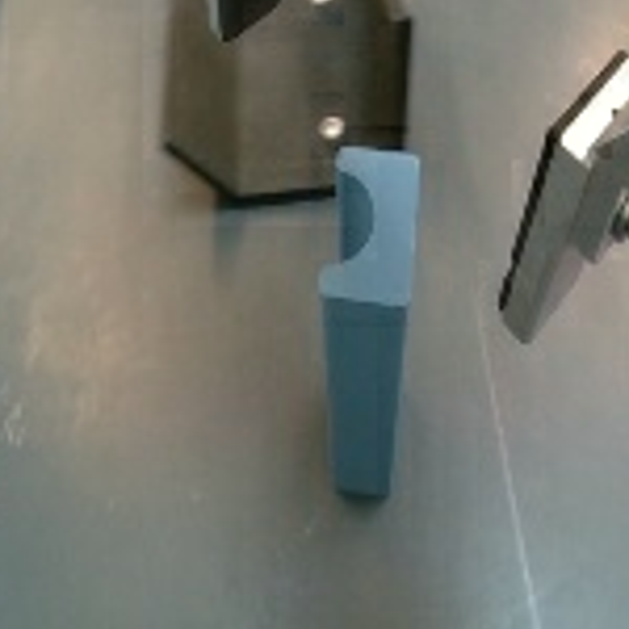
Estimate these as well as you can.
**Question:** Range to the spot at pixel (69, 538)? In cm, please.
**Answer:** 24.8

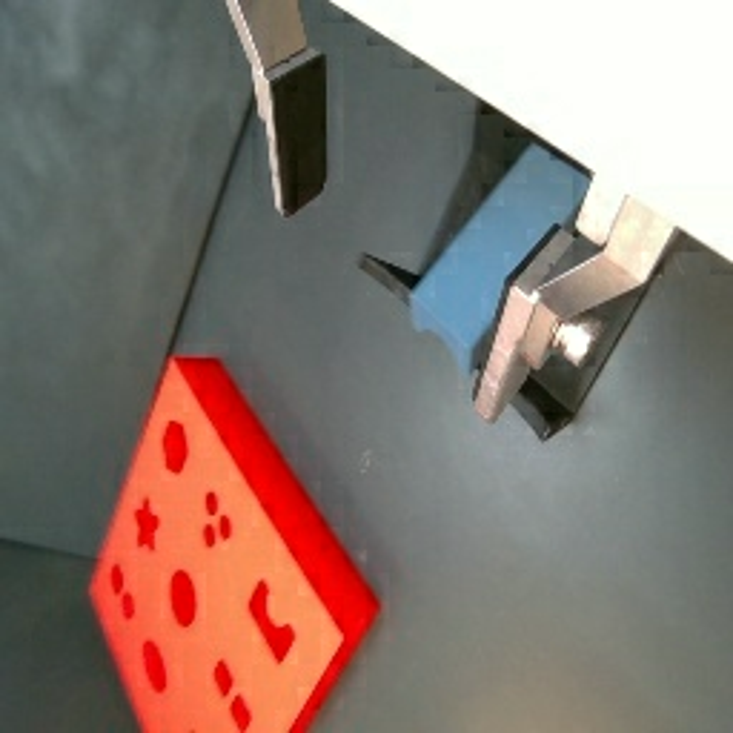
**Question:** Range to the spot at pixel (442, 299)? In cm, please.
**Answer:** 21.9

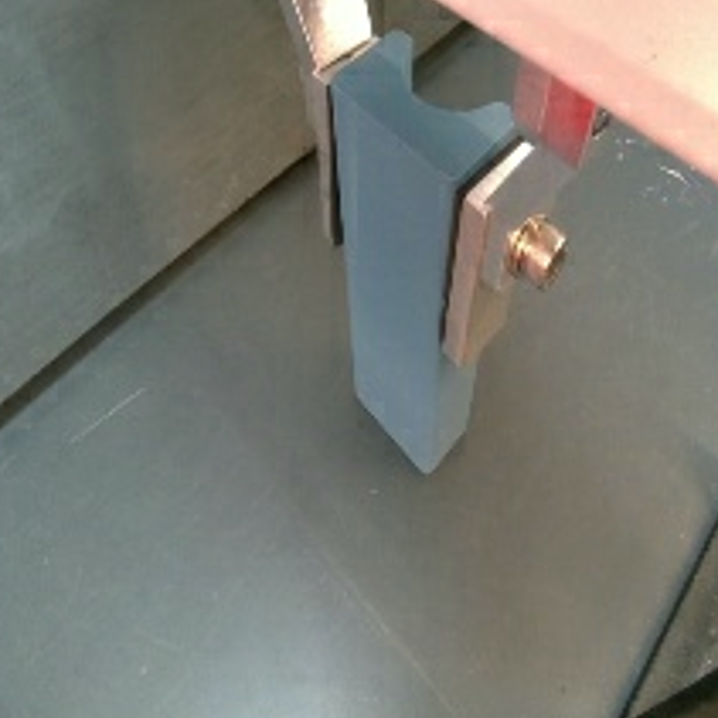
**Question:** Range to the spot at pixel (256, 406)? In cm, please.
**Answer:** 20.5

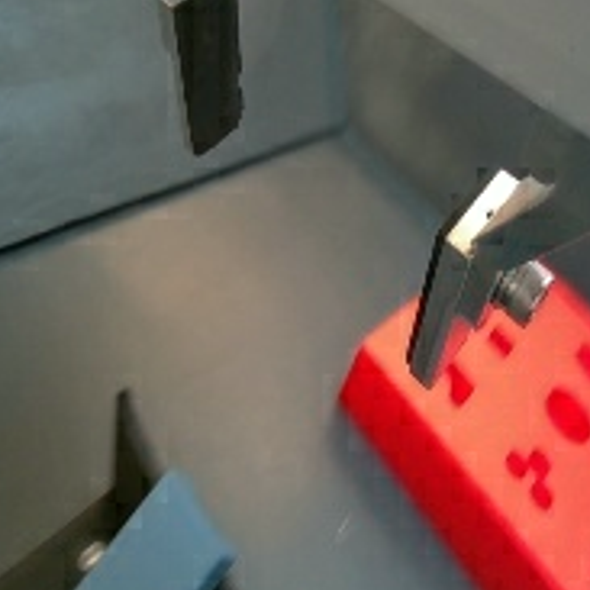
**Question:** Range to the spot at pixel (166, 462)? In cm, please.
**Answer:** 30.9

